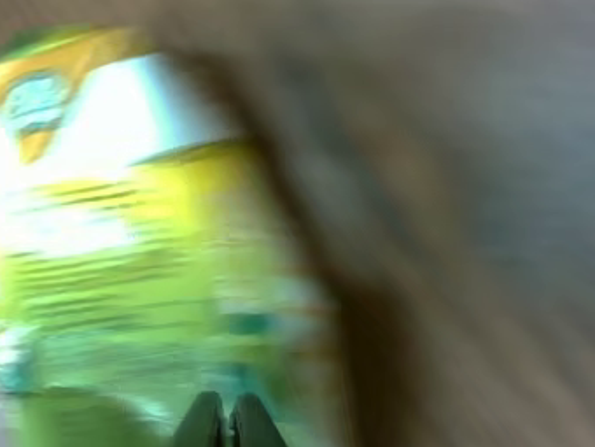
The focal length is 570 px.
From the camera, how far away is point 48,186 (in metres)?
0.107

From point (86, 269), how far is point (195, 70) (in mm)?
58

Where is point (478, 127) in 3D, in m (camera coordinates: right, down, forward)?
(0.039, -0.021, 0.131)

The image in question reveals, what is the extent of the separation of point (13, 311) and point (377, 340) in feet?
0.274

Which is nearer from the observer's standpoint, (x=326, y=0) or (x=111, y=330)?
(x=111, y=330)

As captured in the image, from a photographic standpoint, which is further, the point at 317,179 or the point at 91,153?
the point at 317,179

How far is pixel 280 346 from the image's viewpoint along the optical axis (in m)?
0.109

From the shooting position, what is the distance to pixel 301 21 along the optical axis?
133 millimetres

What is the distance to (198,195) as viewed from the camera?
107 millimetres

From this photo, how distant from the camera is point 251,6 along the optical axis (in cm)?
13.4

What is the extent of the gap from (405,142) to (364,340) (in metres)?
0.048

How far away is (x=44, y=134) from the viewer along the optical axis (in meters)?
0.106

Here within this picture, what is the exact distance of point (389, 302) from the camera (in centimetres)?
13.9

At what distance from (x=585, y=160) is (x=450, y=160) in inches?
1.07

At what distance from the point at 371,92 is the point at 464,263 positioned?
0.045 metres

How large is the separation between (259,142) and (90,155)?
45mm

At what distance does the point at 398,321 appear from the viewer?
0.140m

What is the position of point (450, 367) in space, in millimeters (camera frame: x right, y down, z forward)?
(35, 34, 139)

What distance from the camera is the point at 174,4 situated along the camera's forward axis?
0.449 feet

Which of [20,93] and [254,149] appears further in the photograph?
[254,149]

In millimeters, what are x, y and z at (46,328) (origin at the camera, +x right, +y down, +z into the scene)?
(-51, 21, 110)
